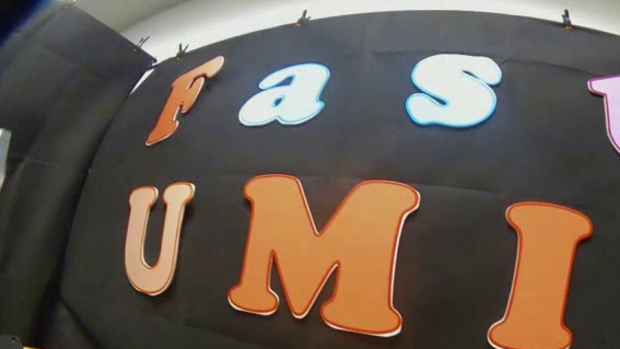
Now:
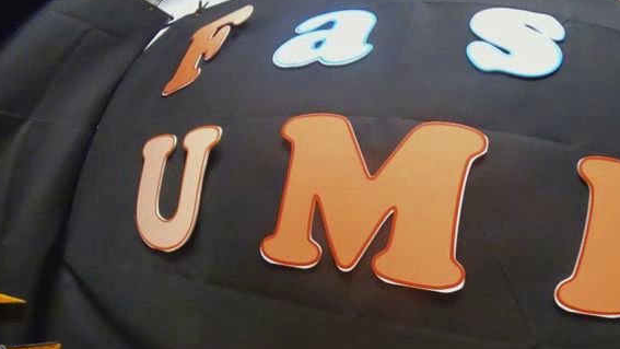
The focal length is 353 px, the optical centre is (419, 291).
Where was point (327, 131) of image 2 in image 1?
[281, 191]
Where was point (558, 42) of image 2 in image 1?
[493, 86]
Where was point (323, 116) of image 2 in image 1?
[278, 177]
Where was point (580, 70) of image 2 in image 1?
[513, 114]
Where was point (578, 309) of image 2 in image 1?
[512, 348]
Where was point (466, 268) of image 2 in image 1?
[402, 315]
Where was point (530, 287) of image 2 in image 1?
[465, 329]
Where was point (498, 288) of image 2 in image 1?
[434, 331]
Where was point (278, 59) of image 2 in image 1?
[243, 117]
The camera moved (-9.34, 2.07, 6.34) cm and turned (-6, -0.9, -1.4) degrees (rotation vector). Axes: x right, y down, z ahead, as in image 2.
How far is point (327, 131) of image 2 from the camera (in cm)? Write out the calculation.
In image 1: (281, 191)
Lens distortion: too large to triangulate
Estimated depth ≈ 54.7 cm
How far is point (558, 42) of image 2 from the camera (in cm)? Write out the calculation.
In image 1: (493, 86)
Lens distortion: too large to triangulate
Estimated depth ≈ 47.5 cm
